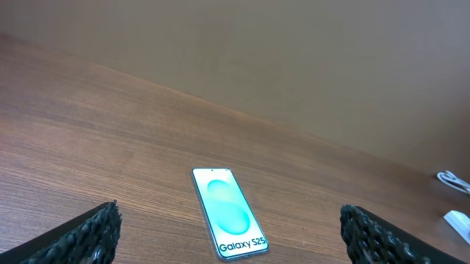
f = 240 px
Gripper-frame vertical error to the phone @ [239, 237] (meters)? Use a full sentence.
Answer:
The TCP, moving up or down in the end effector's frame to center on the phone @ [239, 237], needs to go 0.172 m down.
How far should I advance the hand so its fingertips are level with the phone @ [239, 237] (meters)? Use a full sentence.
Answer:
The remaining forward travel before the fingers are even with the phone @ [239, 237] is 0.134 m.
